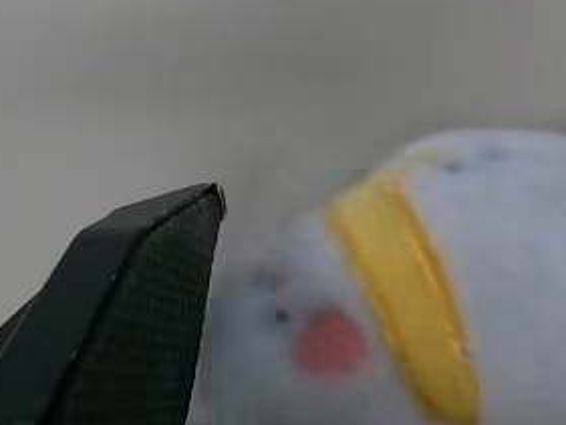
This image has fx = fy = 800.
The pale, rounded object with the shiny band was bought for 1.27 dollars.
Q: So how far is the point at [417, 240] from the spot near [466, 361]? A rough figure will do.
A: 15 mm
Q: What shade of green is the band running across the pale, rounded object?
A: The band isn't green; it is yellow.
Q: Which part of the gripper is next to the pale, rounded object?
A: A dark gripper finger
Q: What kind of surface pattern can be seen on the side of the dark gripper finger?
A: It has a fine pattern of thin ridges or lines.
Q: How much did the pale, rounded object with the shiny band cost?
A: It cost 1.27 dollars.
